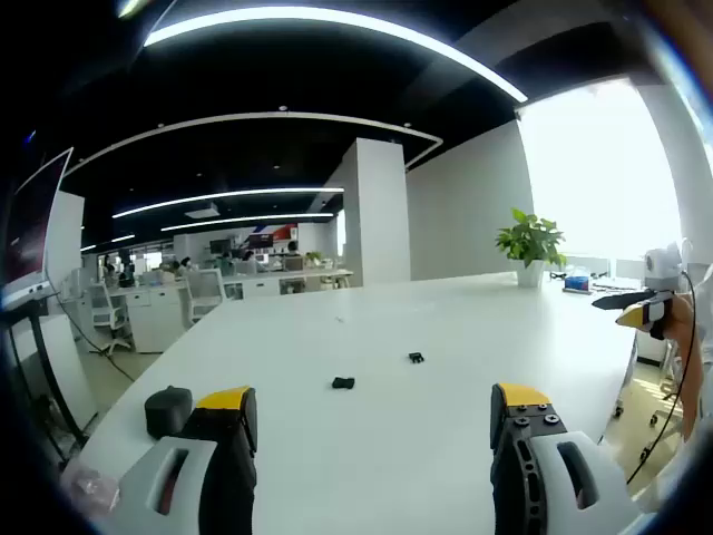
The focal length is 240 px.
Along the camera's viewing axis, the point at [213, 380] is 28.0 centimeters out.
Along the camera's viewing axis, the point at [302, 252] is 526.8 centimeters out.
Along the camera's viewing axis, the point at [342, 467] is 15.1 centimeters out.
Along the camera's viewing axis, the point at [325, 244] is 545.3 centimeters out.
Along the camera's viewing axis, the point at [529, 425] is 6.1 centimeters out.
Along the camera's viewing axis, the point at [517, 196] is 215.0 centimeters out.
